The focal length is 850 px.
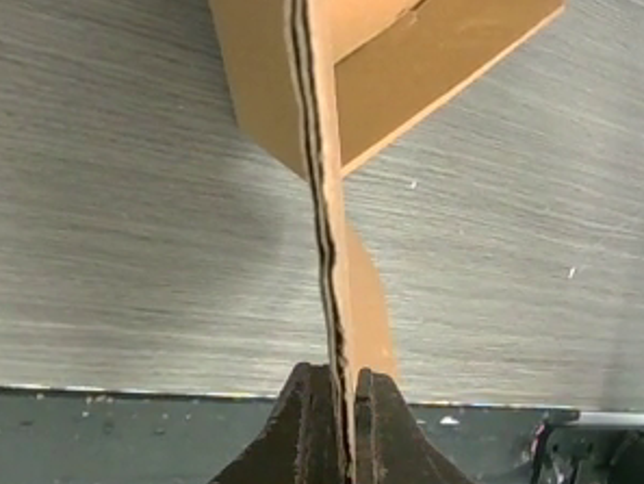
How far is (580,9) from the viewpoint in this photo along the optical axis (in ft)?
1.782

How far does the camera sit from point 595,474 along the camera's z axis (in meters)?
0.607

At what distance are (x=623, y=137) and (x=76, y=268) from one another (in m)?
0.386

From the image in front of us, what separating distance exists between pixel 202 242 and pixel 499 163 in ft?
0.664

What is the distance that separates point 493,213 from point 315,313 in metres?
0.139

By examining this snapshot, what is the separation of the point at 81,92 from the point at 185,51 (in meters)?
0.053

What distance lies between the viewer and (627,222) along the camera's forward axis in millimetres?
601

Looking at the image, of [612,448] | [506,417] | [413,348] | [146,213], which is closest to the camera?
[146,213]

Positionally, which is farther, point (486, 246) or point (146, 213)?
point (486, 246)

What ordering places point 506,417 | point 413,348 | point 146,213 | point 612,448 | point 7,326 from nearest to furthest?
point 7,326 → point 146,213 → point 413,348 → point 506,417 → point 612,448

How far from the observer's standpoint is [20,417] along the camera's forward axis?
37.7cm

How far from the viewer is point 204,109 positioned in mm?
408

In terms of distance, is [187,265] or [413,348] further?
[413,348]

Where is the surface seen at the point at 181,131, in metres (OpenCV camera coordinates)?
(-0.065, -0.051, 0.404)

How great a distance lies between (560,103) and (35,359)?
0.354 metres

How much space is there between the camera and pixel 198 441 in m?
0.429

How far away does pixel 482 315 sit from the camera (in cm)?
53.1

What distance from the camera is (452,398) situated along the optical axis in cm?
52.6

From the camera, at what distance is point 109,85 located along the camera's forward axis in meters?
0.382

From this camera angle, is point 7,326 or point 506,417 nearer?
point 7,326

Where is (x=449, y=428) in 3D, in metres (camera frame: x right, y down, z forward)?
(0.081, 0.118, 0.530)

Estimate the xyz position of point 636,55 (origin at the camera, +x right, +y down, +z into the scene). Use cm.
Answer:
(21.6, -12.8, 58.0)

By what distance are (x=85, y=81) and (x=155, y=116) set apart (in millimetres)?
34
